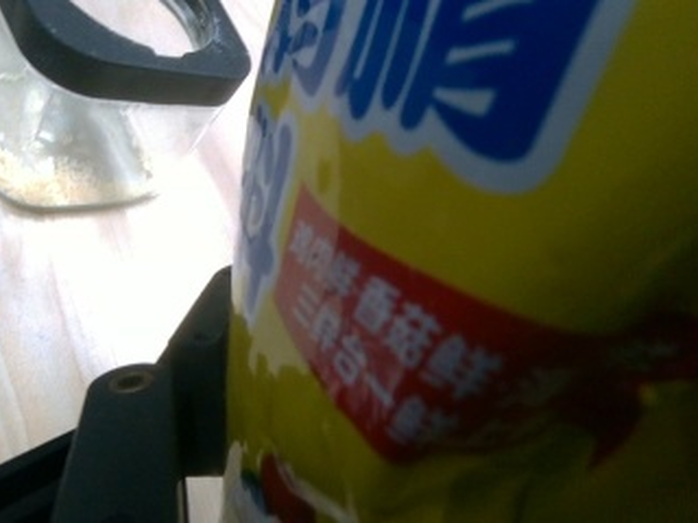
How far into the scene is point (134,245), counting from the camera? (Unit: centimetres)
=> 19.6 centimetres.
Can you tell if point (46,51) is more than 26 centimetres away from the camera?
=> No.
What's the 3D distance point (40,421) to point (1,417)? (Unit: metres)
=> 0.011 metres.
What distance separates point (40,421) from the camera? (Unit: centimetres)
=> 14.7 centimetres.
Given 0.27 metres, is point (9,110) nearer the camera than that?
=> Yes.
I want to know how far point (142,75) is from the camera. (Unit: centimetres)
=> 13.4 centimetres.
